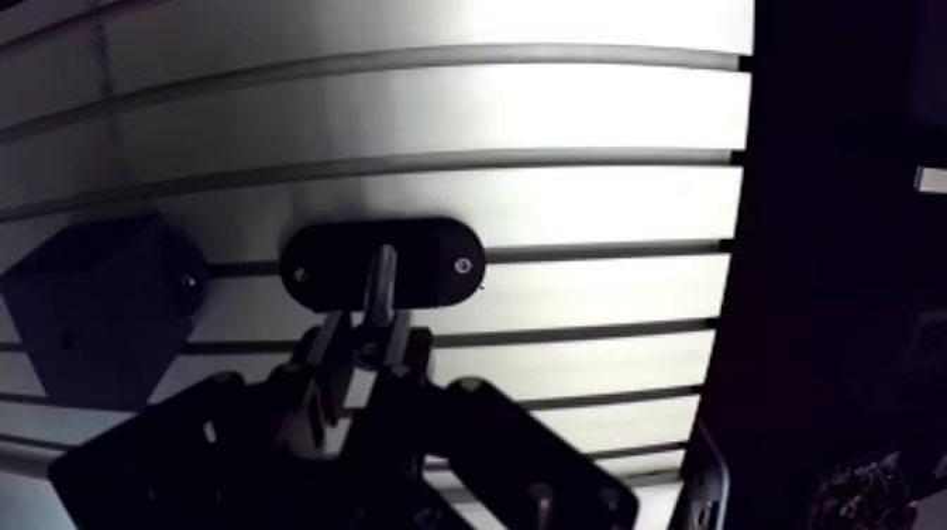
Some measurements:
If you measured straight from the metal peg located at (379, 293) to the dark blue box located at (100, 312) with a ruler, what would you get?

13.8 cm.

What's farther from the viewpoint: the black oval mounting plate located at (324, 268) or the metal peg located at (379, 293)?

The black oval mounting plate.

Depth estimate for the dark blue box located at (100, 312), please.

20.5 cm.

